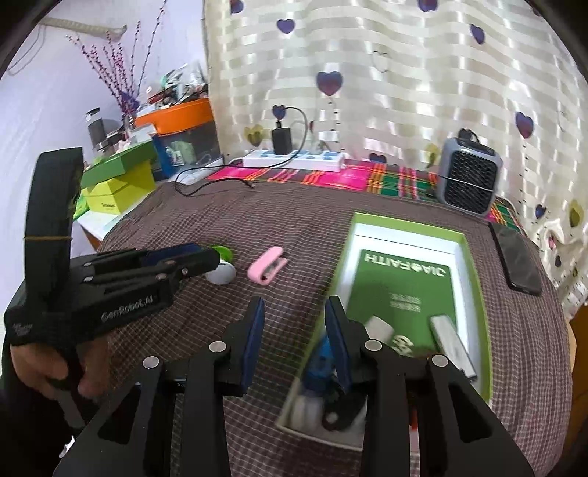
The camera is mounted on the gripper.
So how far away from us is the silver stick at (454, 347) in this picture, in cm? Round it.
14 cm.
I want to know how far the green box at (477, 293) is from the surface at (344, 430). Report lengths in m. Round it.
0.17 m.
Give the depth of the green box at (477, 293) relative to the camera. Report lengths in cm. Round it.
16 cm.
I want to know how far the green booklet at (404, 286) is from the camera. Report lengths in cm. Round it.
22 cm.
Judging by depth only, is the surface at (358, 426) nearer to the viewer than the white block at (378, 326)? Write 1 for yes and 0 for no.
1
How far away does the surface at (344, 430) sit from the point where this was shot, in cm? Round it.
11 cm.
